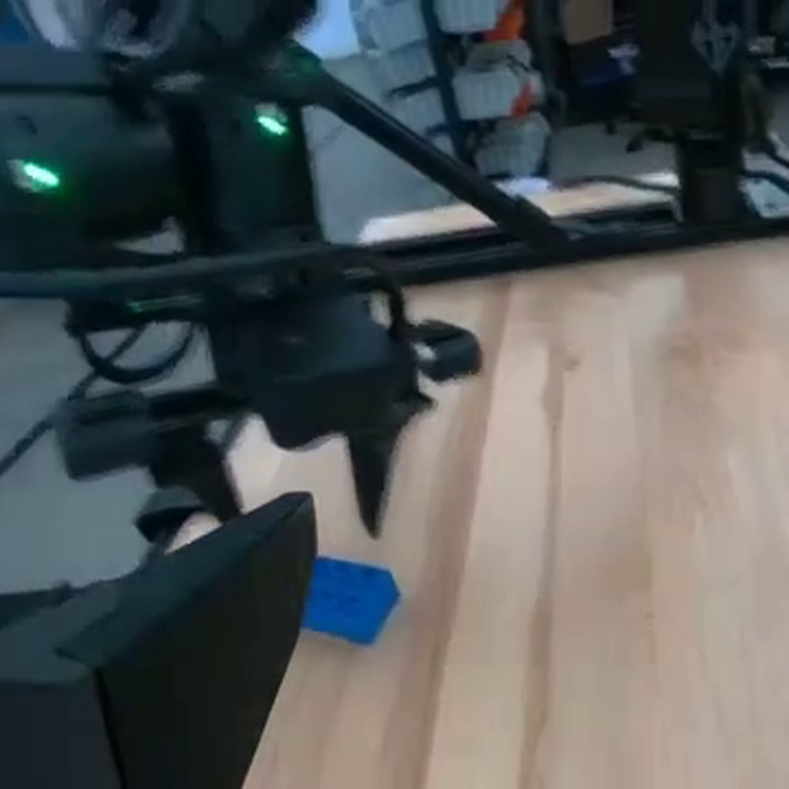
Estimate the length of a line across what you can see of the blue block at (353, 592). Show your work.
Actual span ≈ 3.4 cm
Endpoints: (342, 637), (360, 565)
Apparent span = √((360 − 342)² + (637 − 565)²) = 74 px
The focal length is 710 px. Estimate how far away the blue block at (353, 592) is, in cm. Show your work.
Depth = focal length × actual span ÷ apparent span = 710 × 3.4 ÷ 74 = 32.6 cm
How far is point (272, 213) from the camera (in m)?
0.268
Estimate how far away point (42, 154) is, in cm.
21.2
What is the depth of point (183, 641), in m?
0.070
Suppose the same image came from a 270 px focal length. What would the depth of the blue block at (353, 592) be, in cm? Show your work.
Depth = focal length × actual span ÷ apparent span = 270 × 3.4 ÷ 74 = 12.4 cm
